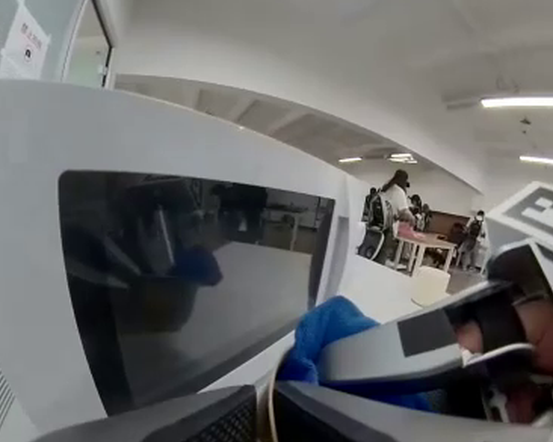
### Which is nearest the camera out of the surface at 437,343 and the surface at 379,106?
Between the surface at 437,343 and the surface at 379,106, the one more in the foreground is the surface at 437,343.

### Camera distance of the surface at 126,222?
Seen from the camera, the surface at 126,222 lies at a depth of 98mm.

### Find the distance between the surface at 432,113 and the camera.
Looking through the camera, the surface at 432,113 is about 3316mm away.

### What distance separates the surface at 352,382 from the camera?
The z-distance from the camera to the surface at 352,382 is 90mm.

